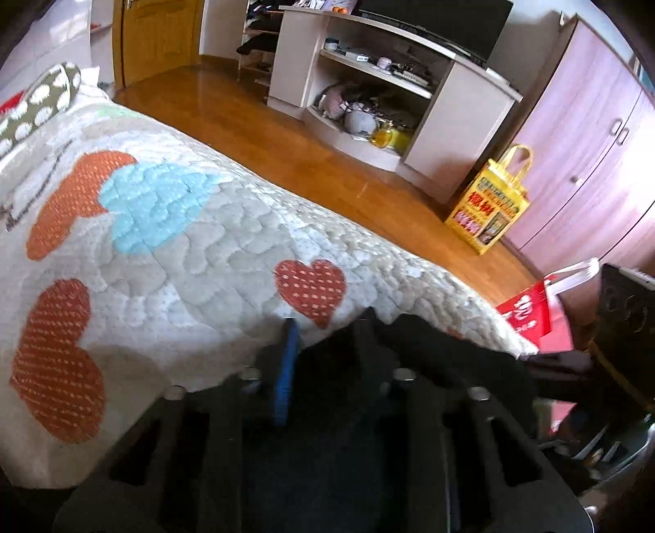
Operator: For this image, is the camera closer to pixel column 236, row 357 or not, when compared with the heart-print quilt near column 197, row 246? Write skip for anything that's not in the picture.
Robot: Yes
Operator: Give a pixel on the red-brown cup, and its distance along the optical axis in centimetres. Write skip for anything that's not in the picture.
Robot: skip
